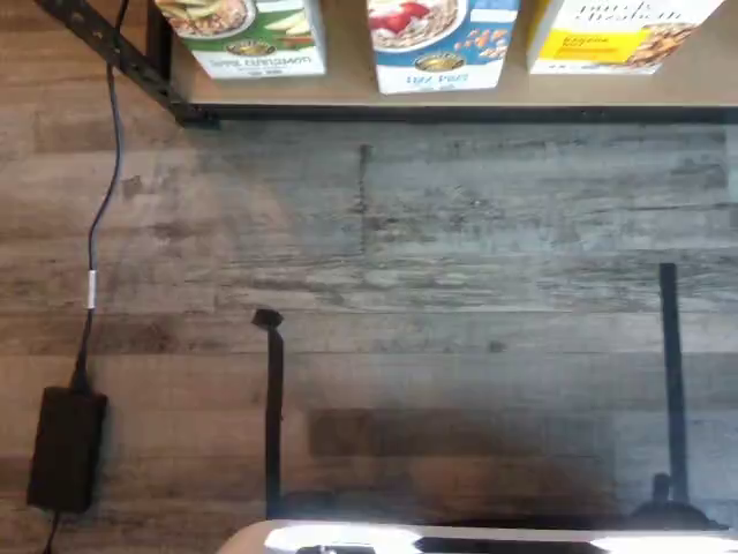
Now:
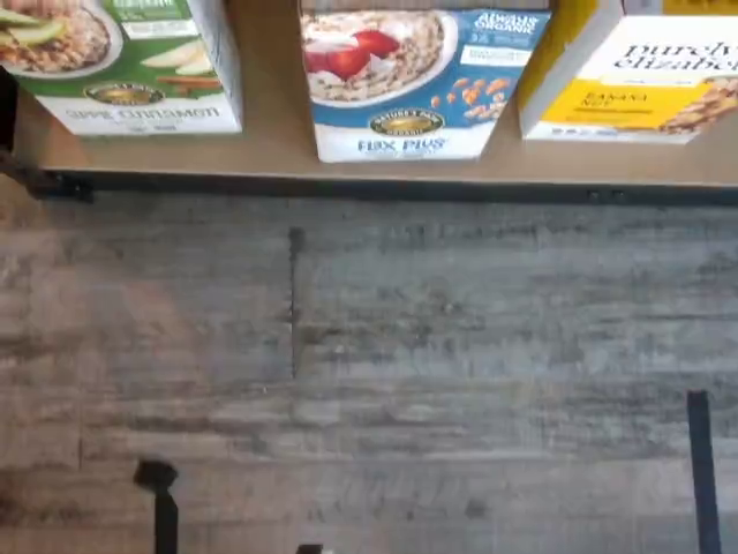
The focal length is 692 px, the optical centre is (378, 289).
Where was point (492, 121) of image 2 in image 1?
[500, 60]
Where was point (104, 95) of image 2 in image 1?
[237, 49]
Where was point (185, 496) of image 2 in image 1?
[288, 334]
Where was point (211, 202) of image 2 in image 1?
[303, 126]
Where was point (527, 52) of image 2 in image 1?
[514, 12]
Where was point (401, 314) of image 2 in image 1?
[442, 207]
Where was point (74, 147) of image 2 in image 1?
[211, 87]
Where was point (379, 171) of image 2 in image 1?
[424, 98]
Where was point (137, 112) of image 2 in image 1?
[257, 61]
